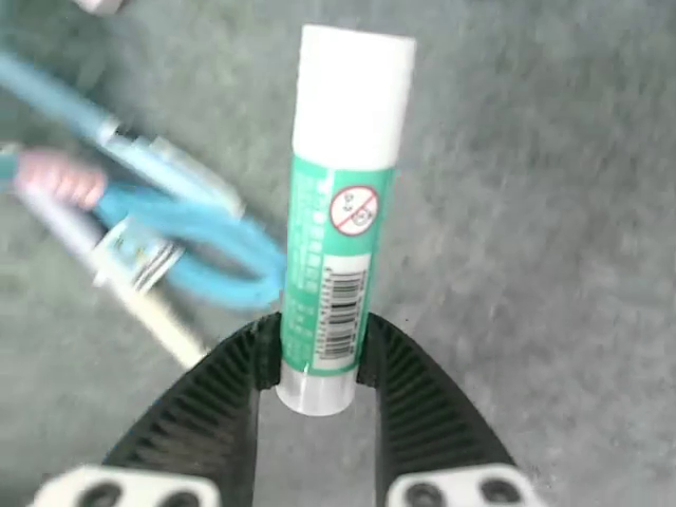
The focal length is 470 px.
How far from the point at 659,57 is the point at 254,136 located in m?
0.18

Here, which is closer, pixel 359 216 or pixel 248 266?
pixel 359 216

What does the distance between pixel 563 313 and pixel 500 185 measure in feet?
0.25

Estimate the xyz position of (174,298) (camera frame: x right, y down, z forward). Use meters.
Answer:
(-0.085, 0.022, 0.236)

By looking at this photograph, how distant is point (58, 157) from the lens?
8.18 inches

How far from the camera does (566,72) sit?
0.672 feet

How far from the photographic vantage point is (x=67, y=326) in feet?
0.79

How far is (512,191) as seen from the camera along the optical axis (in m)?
0.22

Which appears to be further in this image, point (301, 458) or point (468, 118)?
point (301, 458)

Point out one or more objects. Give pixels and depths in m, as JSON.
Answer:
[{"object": "green-and-white glue stick", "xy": [344, 210], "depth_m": 0.095}]

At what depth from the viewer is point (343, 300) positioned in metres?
0.11

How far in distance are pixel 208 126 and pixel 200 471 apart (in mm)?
164

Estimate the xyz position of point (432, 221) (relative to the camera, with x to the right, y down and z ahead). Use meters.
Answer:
(0.041, -0.016, 0.226)

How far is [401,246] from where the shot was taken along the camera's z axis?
9.04 inches

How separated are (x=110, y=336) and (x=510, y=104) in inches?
8.72

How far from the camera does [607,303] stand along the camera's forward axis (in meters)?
0.24

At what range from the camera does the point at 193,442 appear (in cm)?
8.5

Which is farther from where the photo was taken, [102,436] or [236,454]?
[102,436]
